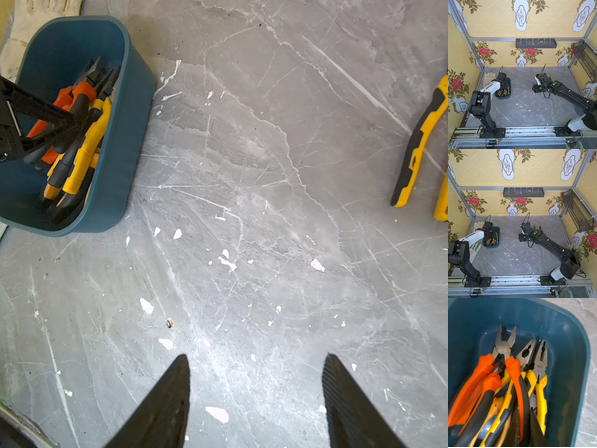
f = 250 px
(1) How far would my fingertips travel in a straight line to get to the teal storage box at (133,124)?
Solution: About 29.6 cm.
